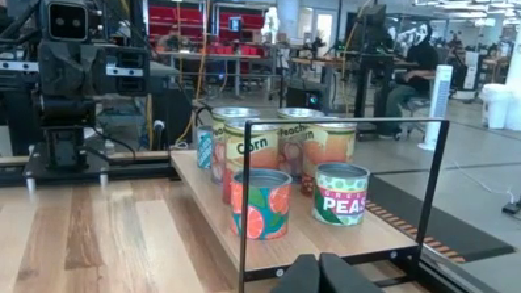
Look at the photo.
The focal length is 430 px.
1. Distance between end-effector fingertips and the silver-topped can at [341, 180]?
[a] 3.9 cm [b] 18.3 cm [c] 8.4 cm [d] 39.7 cm
d
